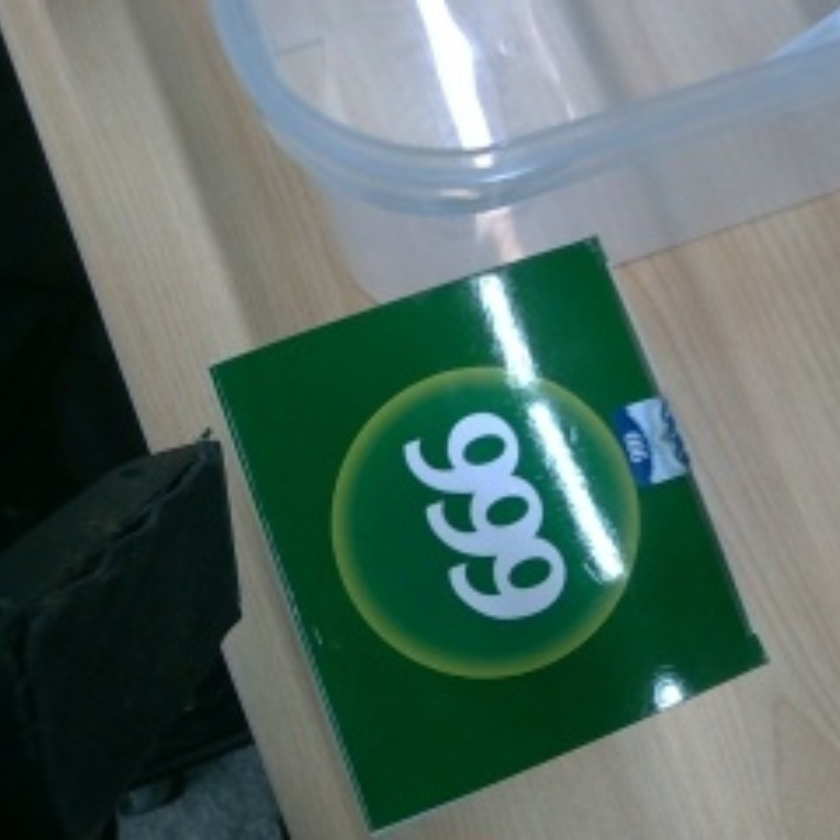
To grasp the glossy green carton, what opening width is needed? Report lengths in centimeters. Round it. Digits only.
7

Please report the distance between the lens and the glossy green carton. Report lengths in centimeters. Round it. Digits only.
13

